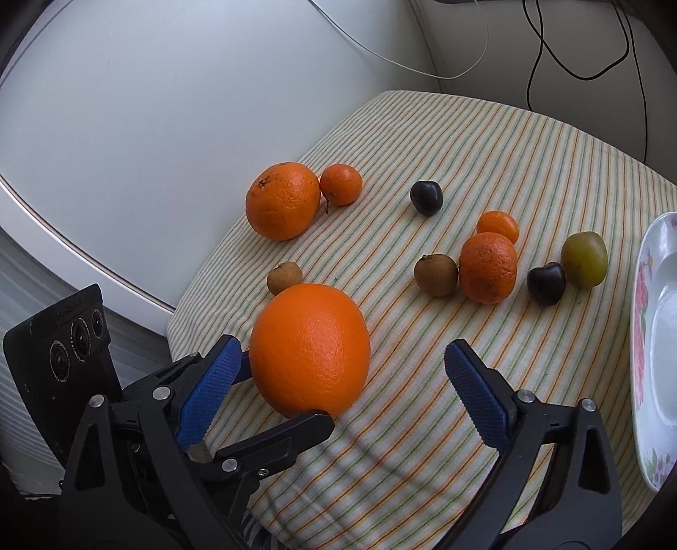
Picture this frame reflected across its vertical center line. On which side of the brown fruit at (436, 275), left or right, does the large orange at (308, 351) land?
right
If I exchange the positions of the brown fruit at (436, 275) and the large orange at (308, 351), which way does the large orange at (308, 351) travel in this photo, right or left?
right
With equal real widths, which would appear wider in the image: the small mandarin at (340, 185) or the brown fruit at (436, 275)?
the brown fruit
